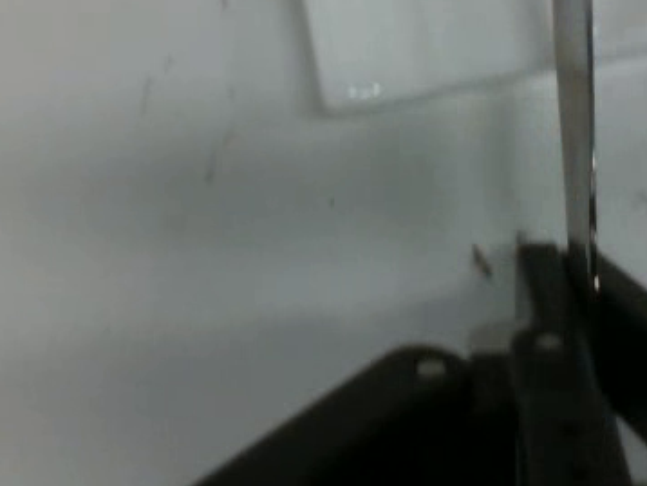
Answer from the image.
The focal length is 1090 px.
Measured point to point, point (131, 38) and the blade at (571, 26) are 0.08 m apart.
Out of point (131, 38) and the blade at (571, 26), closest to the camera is the blade at (571, 26).
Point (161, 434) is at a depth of 0.21 m.
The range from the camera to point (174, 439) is 0.21 m.
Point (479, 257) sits 0.19 m from the camera.
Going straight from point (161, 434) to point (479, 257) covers 0.07 m.
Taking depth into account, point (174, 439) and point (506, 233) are 0.07 m apart.
